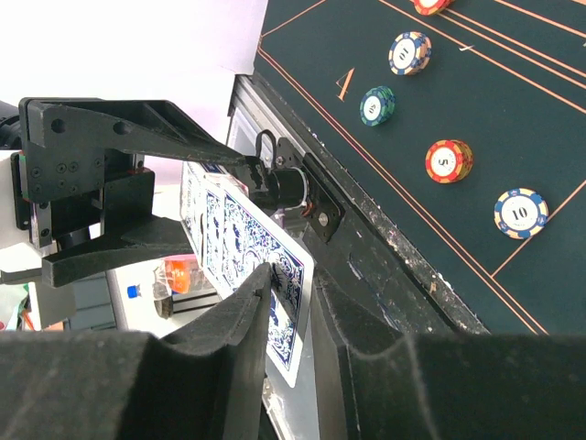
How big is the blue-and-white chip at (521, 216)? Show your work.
Physical size ≈ 4.2 cm
Edge pixels: (521, 188), (521, 239)
Apparent size = 239 - 188 = 51 px
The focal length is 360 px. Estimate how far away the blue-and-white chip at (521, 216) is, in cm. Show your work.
Depth = focal length · physical size / apparent size = 360 · 4.2 / 51 = 29.6 cm
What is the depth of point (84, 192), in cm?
23.3
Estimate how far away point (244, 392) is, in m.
0.073
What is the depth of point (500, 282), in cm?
32.8
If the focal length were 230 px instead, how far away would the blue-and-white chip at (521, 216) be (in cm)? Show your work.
Depth = focal length · physical size / apparent size = 230 · 4.2 / 51 = 18.9 cm
